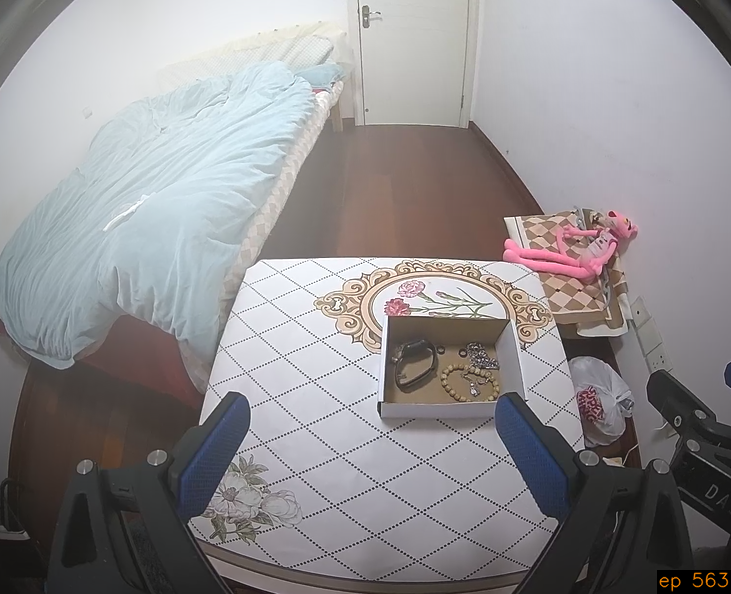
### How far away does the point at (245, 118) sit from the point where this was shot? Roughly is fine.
~87 cm

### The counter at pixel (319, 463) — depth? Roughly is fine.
~33 cm

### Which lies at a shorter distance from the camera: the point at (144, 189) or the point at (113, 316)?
the point at (113, 316)

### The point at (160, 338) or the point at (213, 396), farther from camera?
the point at (160, 338)

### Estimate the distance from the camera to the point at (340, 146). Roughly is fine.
~189 cm

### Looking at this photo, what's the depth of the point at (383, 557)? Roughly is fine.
~25 cm

